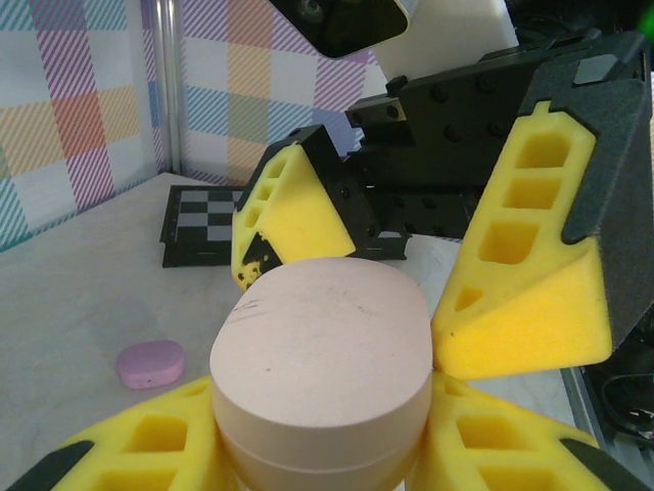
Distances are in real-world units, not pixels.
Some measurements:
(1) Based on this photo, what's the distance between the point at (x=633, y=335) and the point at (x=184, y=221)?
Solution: Approx. 0.554m
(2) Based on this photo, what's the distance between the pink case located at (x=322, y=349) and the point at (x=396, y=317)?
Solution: Approx. 0.017m
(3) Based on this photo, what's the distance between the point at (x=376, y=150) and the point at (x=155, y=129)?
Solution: Approx. 0.755m
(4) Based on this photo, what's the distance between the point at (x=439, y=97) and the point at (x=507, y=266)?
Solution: Approx. 0.080m
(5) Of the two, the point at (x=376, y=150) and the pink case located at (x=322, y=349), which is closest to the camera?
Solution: The pink case located at (x=322, y=349)
